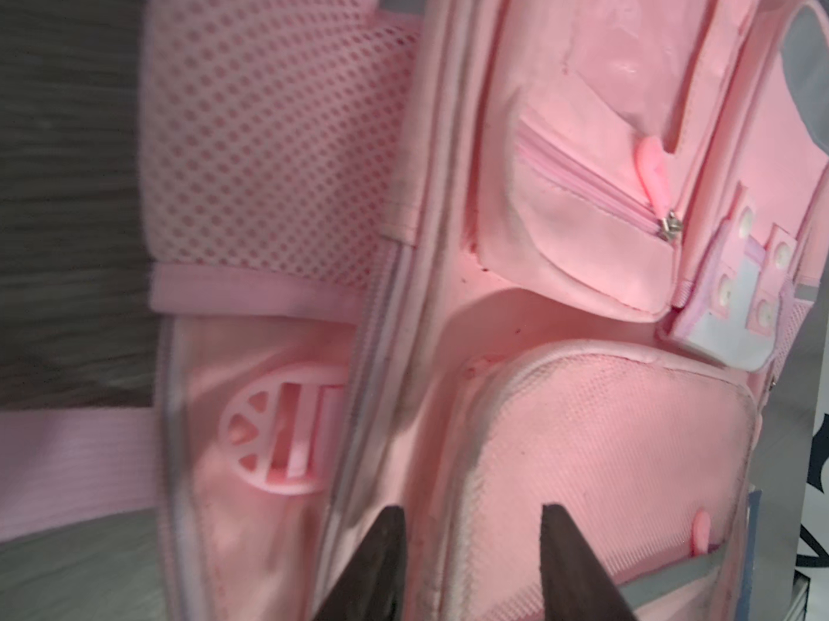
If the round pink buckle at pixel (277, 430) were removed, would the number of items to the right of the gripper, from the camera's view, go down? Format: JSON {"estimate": "no"}
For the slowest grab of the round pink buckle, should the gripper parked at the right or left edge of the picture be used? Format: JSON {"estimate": "right"}
